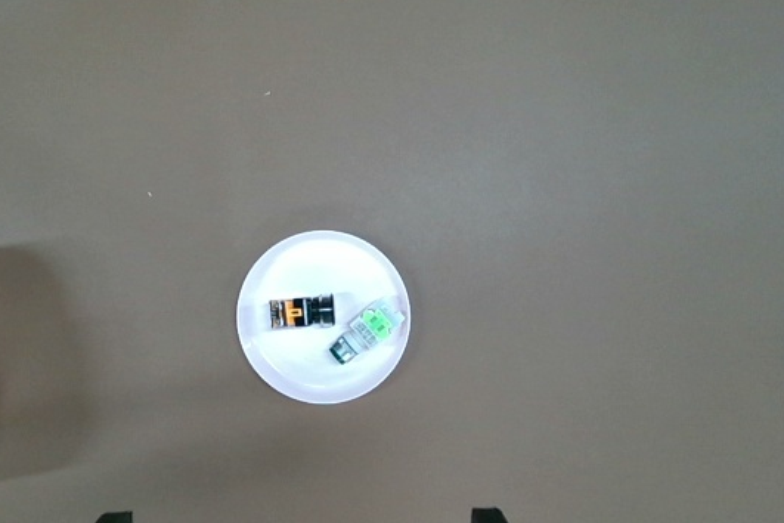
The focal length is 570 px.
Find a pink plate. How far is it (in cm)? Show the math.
Location: (322, 375)
Edge pixels: (236, 317), (409, 317)
Apparent size = 409 - 236 = 173 px
Physical size ~ 18.4 cm
Distance = focal length * physical size / apparent size = 570 * 18.4 / 173 = 60.6 cm
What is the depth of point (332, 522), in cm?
63.8
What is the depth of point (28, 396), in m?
0.642
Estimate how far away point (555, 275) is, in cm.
61.3
